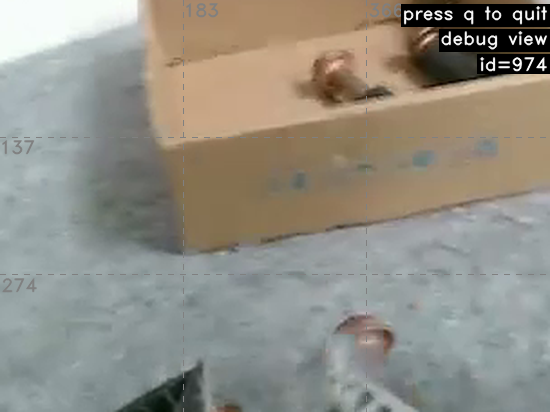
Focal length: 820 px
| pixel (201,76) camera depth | 0.41 m. |
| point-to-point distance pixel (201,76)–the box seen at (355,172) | 0.14 m. |
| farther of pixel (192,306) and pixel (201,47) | Pixel (201,47). |
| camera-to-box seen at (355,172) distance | 0.30 m. |
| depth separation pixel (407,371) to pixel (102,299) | 0.04 m. |
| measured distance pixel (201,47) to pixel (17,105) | 0.10 m. |
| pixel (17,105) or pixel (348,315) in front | Pixel (348,315). |
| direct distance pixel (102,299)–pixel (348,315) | 0.09 m. |
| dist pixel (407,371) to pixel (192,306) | 0.08 m. |
